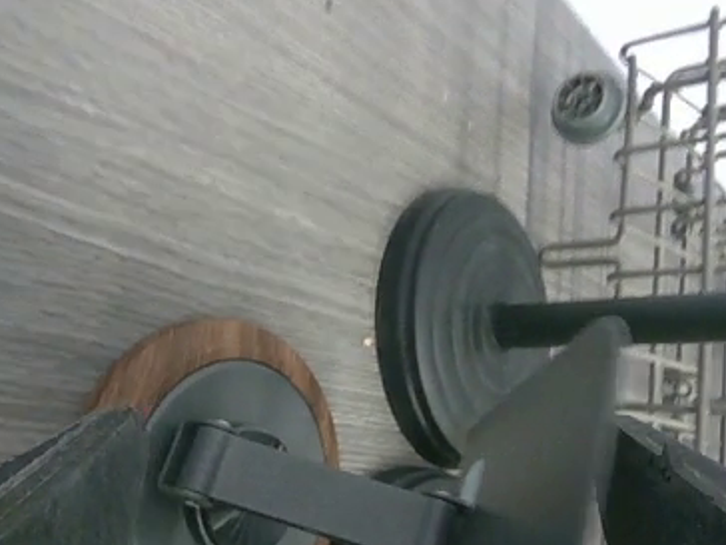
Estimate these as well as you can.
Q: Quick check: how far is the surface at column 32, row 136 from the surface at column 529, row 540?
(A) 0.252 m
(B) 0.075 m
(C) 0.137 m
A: (C) 0.137 m
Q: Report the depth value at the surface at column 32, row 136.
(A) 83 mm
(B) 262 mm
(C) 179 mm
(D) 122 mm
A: (C) 179 mm
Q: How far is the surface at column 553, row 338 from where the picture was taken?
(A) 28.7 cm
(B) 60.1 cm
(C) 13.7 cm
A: (A) 28.7 cm
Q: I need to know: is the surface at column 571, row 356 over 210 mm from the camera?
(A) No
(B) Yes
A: (A) No
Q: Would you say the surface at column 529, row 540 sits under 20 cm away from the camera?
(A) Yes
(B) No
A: (A) Yes
